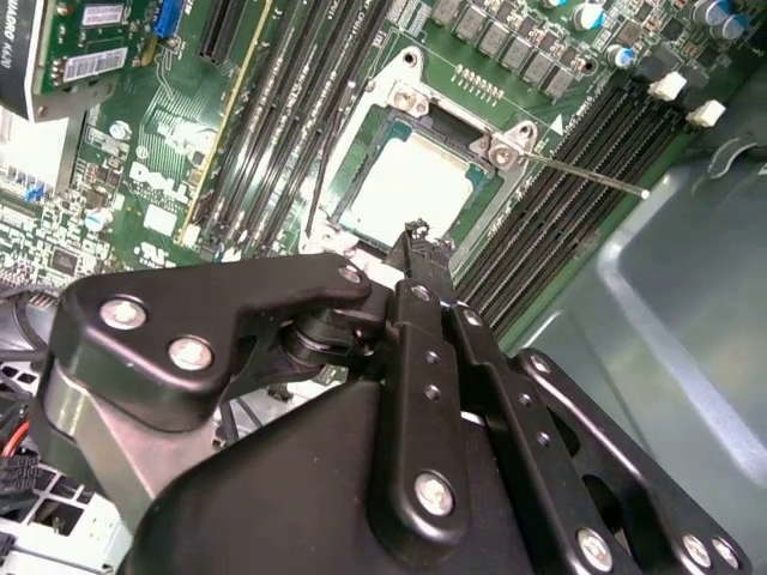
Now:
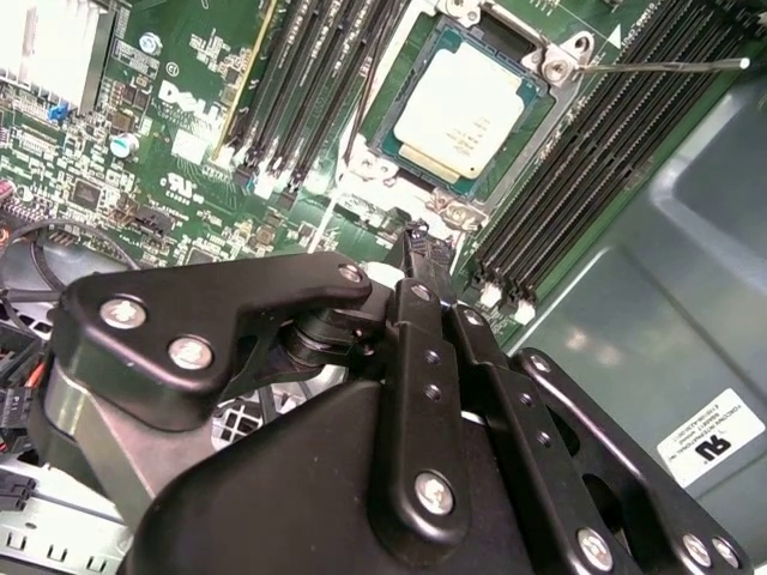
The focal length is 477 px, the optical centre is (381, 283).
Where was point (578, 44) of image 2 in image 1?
[523, 131]
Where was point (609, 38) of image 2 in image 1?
[551, 126]
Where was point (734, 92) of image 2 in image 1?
[671, 173]
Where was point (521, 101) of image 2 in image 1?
[470, 183]
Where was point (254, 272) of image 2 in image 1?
on the gripper
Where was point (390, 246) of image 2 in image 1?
hidden
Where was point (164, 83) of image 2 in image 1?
[135, 164]
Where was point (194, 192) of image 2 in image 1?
[166, 259]
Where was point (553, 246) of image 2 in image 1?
[508, 308]
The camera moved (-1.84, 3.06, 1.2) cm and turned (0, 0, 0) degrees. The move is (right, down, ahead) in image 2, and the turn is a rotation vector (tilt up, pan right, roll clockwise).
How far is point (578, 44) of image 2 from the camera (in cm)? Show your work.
In image 1: (523, 131)
Lens distortion: small
Without the rotation = (523, 131) rotated by (0, 0, 0) degrees = (523, 131)
Parallax in y = 131 − 44 = 87 px
Pixels from centre = 131 − 283 = -152 px
Depth = (focal length × move down − pixels from centre × move ahead) / parallax = (477 × 3.06 − (-152) × 1.2) / 87 = (1459.62 − (-182.4)) / 87 = 1642.02 / 87 = 18.9 cm
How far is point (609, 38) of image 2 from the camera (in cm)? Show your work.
In image 1: (551, 126)
Lens distortion: small
Without the rotation = (551, 126) rotated by (0, 0, 0) degrees = (551, 126)
Parallax in y = 126 − 38 = 88 px
Pixels from centre = 126 − 283 = -157 px
Depth = (focal length × move down − pixels from centre × move ahead) / parallax = (477 × 3.06 − (-157) × 1.2) / 88 = (1459.62 − (-188.4)) / 88 = 1648.02 / 88 = 18.7 cm
